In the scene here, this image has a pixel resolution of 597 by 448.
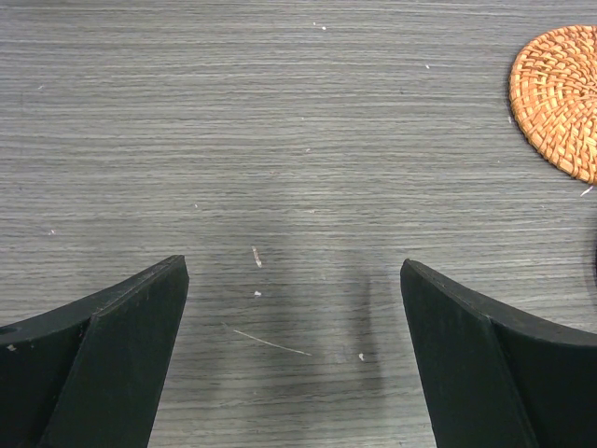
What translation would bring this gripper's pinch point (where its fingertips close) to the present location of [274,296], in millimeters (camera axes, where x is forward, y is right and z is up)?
(22, -9, -16)

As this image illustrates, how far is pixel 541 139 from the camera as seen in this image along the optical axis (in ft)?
0.644

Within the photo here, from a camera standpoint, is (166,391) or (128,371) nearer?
(128,371)

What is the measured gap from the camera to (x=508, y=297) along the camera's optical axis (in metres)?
0.176

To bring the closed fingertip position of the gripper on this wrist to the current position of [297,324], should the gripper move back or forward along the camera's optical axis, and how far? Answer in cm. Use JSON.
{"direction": "forward", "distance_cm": 1.9}

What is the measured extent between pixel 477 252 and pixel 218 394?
5.50 inches

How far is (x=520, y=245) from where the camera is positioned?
0.602ft

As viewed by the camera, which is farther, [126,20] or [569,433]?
[126,20]

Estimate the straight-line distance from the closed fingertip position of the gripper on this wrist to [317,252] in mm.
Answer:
32

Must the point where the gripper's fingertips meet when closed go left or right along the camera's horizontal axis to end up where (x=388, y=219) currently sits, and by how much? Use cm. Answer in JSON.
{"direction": "right", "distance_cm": 4.7}

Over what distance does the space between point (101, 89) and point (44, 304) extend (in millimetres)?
117

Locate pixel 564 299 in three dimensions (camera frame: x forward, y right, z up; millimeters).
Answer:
(176, 130, -36)

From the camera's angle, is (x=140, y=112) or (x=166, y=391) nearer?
(x=166, y=391)

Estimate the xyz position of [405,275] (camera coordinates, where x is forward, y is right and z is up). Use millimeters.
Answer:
(146, 42, -20)

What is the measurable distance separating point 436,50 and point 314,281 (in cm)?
15.7

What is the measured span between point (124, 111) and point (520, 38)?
0.781ft

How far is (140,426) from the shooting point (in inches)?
4.17

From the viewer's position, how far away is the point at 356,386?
0.162 meters

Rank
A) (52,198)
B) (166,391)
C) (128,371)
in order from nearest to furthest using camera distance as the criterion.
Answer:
(128,371)
(166,391)
(52,198)

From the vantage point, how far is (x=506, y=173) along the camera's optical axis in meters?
0.195

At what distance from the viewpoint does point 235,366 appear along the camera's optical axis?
0.533 feet

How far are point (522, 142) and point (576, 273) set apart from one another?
0.074m

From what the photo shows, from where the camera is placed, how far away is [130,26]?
213 millimetres

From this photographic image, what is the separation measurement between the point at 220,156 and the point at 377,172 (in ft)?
0.271

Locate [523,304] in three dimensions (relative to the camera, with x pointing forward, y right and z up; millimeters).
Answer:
(175, 109, -38)

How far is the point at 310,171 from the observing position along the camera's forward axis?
0.191 meters

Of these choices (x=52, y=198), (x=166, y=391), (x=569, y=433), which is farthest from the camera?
(x=52, y=198)
